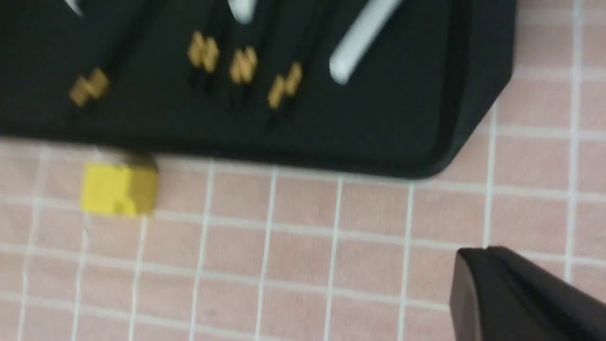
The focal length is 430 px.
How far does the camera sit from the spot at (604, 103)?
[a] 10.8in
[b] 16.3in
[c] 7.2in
[a] 10.8in
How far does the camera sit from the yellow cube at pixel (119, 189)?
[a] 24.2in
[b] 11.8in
[b] 11.8in
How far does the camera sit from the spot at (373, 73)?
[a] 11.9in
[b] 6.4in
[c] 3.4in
[a] 11.9in
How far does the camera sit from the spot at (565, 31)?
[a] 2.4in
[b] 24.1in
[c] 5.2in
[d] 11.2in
[d] 11.2in
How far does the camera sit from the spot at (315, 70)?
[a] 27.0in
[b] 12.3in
[b] 12.3in
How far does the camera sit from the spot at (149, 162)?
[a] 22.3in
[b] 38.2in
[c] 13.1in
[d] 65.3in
[c] 13.1in
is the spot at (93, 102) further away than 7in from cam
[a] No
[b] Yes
[b] Yes
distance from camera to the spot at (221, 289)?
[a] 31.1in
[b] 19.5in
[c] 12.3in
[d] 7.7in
[c] 12.3in
